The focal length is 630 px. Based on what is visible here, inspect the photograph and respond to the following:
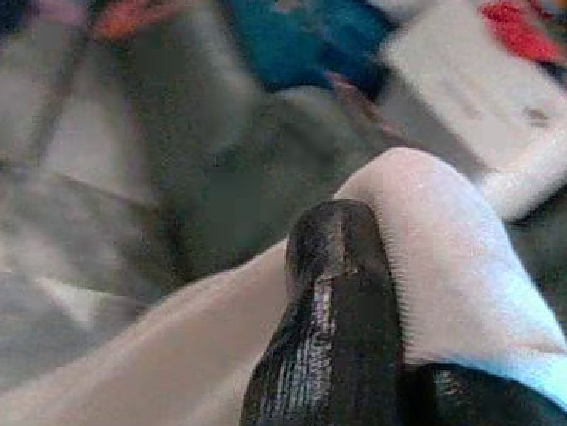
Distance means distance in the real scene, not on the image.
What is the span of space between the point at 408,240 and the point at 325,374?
0.027m

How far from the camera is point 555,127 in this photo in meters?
0.981

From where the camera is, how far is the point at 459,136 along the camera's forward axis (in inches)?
41.45

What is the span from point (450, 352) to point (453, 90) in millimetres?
1060

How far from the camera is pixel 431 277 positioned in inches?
2.88

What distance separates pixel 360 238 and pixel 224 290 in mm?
46

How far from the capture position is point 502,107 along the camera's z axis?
1.020 meters

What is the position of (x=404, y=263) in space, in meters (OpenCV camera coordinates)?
(0.015, 0.006, 0.078)

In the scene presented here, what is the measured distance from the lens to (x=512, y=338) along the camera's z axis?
0.064 metres

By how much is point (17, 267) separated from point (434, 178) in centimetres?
109.8

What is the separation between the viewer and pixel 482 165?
1060mm

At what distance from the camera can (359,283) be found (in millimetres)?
71

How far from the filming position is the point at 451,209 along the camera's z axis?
87 mm

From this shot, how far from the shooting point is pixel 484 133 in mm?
1033

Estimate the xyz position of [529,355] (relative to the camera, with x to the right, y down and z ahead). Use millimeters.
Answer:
(25, 15, 62)

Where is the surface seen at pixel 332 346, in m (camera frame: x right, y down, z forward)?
(0.005, 0.013, 0.063)
